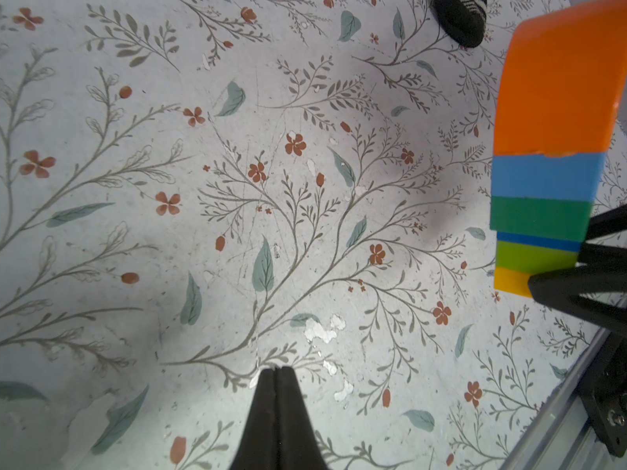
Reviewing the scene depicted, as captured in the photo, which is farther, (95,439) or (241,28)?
(241,28)

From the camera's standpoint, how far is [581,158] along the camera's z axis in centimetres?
11.3

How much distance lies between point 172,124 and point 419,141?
19.5cm

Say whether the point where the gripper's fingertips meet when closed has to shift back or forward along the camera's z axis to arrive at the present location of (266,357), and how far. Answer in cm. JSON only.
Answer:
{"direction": "forward", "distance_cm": 5.8}

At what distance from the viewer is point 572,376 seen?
28.4 centimetres

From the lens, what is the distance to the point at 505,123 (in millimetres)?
121

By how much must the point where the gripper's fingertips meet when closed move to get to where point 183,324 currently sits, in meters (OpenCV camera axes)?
(-0.059, -0.005, 0.040)

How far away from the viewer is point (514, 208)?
0.445ft

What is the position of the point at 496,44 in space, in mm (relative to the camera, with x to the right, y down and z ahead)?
(200, -198, 316)

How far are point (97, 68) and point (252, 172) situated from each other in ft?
0.332

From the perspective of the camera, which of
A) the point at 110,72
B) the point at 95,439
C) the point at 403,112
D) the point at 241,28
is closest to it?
the point at 95,439

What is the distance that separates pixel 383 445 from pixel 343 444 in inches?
1.23

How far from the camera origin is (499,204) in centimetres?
13.8

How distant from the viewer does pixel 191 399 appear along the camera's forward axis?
0.434 ft

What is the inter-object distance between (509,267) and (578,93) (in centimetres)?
8.7

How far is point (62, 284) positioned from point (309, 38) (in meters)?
0.221

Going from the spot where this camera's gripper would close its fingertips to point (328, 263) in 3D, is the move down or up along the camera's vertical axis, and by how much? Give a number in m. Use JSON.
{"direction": "up", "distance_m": 0.032}

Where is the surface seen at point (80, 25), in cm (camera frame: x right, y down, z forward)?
(-13.2, -11.2, 13.3)

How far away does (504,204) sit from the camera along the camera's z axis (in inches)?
5.38

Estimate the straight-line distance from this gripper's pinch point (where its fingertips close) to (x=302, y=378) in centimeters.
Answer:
7.4

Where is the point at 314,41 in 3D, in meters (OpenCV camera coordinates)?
(-0.001, -0.141, 0.205)

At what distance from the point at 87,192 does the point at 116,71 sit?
2.73 inches

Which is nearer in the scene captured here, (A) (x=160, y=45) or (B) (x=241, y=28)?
(A) (x=160, y=45)

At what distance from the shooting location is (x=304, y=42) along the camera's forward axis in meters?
0.200

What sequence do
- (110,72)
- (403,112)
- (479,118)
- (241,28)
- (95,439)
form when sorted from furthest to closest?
(479,118) → (403,112) → (241,28) → (110,72) → (95,439)

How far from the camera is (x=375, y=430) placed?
7.09 inches

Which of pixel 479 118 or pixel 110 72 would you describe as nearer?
pixel 110 72
